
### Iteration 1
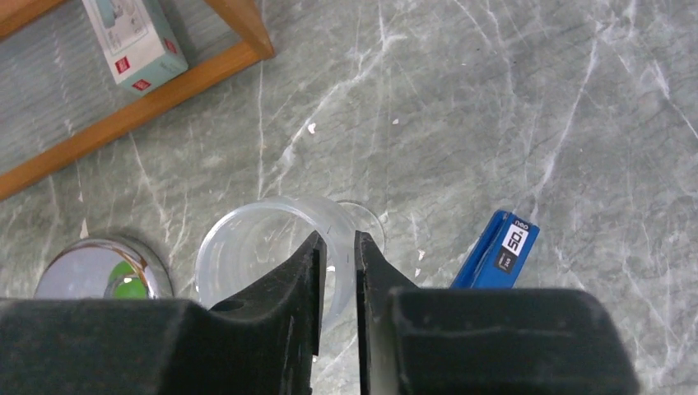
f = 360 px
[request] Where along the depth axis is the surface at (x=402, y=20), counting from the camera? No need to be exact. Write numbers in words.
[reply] Thirty-two centimetres.
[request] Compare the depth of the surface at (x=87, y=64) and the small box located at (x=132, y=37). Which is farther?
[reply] The surface at (x=87, y=64).

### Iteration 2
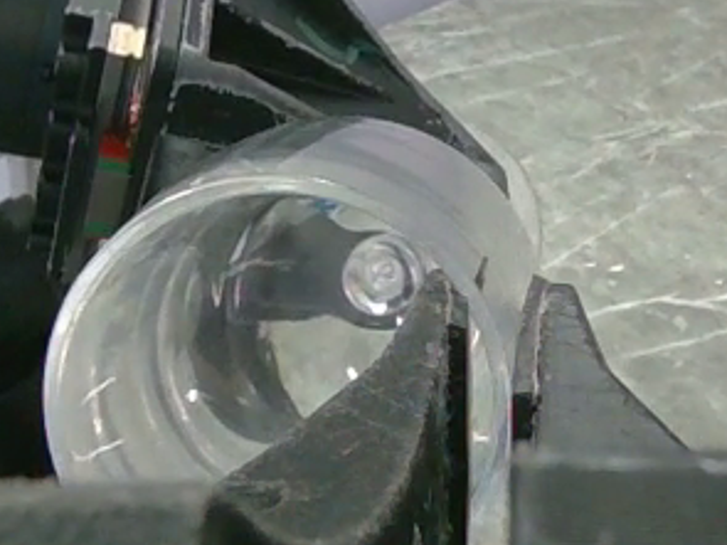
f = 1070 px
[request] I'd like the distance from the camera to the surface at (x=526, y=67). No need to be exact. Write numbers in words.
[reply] Sixty-four centimetres.

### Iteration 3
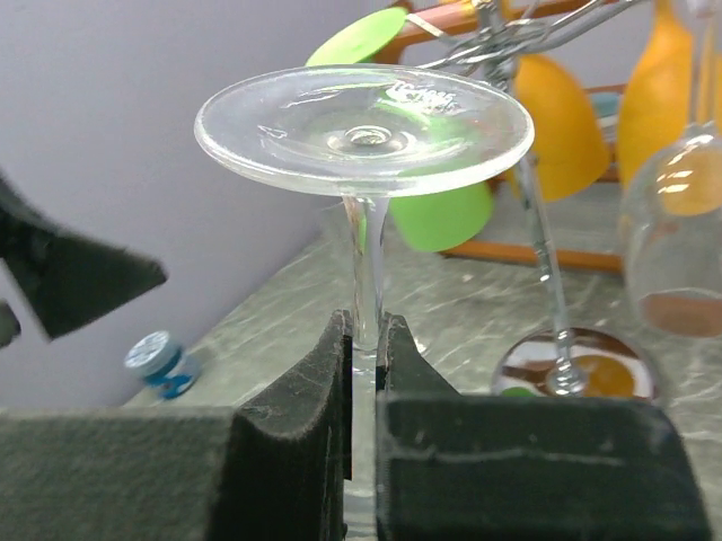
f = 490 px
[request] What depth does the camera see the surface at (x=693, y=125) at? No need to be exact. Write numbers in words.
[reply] Twenty-one centimetres.

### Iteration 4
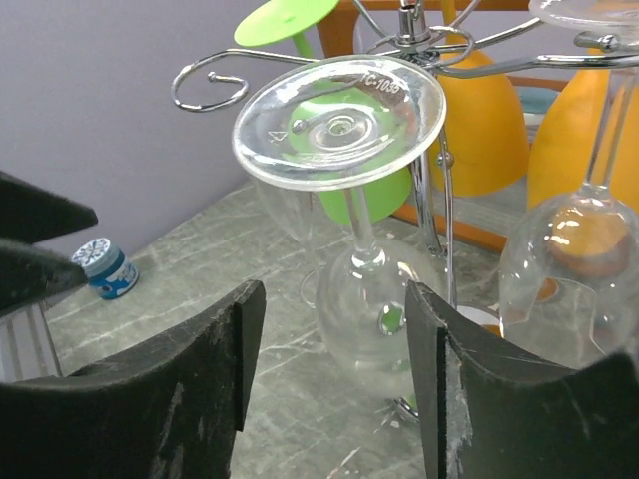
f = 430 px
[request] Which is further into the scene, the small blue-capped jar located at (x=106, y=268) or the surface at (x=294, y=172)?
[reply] The small blue-capped jar located at (x=106, y=268).
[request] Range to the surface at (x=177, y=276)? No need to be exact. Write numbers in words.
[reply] Sixty-six centimetres.
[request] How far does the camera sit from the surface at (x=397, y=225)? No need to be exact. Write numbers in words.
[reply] Sixty centimetres.
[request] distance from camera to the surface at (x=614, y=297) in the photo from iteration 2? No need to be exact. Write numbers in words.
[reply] Forty-seven centimetres.
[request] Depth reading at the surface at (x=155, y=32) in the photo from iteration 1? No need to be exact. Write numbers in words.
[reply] Thirty centimetres.
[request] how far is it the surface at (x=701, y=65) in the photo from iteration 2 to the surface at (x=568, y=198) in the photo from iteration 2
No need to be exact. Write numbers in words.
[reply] Thirteen centimetres.
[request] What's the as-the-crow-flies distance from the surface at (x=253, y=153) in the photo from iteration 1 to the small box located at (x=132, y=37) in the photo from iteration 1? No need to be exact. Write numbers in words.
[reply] Fourteen centimetres.
